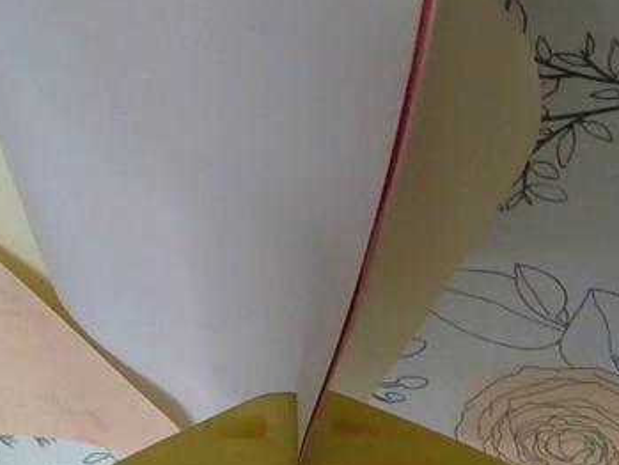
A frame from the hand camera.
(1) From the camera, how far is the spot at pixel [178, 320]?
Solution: approximately 11.9 centimetres
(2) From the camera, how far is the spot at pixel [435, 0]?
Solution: approximately 7.6 centimetres
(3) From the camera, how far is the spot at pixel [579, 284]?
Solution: approximately 10.1 centimetres
